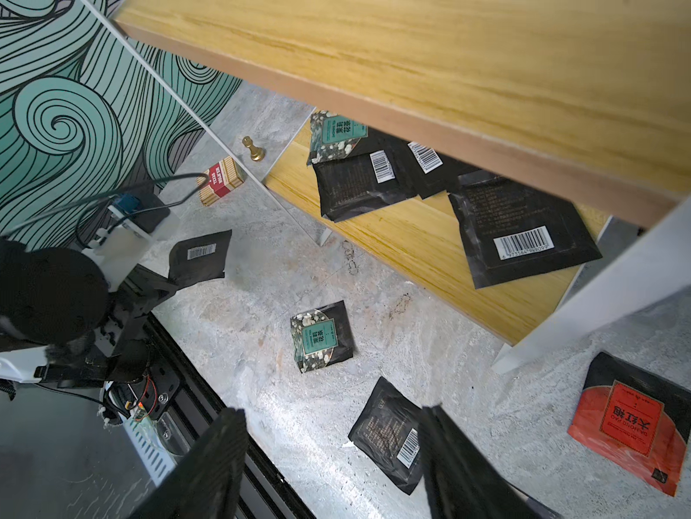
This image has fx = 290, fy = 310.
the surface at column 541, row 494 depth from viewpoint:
30.1 centimeters.
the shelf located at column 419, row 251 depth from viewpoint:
24.3 centimeters.
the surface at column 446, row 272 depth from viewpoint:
23.2 centimeters.
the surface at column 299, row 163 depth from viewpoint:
31.3 centimeters.
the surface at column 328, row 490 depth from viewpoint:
35.0 centimeters.
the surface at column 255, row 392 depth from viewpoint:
41.0 centimeters.
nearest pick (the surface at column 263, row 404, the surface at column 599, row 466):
The surface at column 599, row 466.
